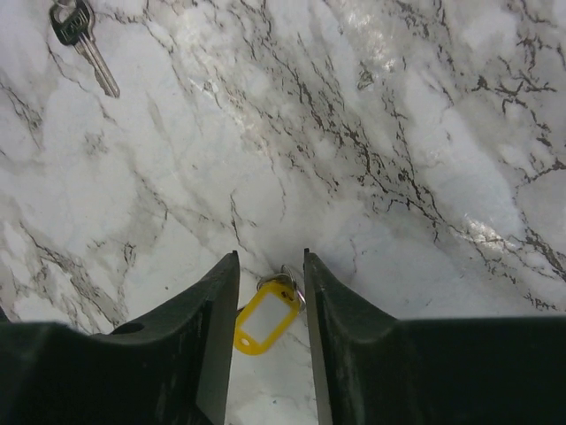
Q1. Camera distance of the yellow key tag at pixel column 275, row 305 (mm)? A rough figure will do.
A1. 174

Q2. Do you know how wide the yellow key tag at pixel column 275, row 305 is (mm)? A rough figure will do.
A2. 22

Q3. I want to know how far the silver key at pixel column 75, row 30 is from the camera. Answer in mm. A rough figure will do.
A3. 170

